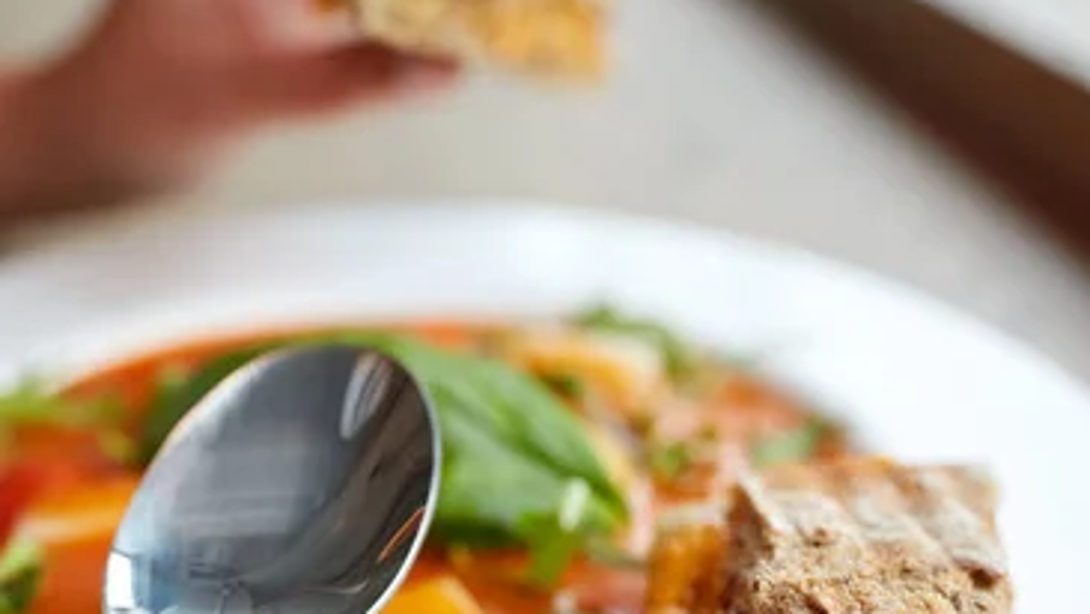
Give me the depth of the green herb garnish at (x=477, y=439). No need to be exact.
=> approx. 0.43 m
Give me the depth of the metal spoon at (x=248, y=549). No need to be exact.
=> approx. 0.39 m
Give me the depth of pixel (x=531, y=10). No need to be exact.
=> approx. 0.53 m
Give me the depth of pixel (x=1058, y=332). No need to be exact.
=> approx. 0.54 m
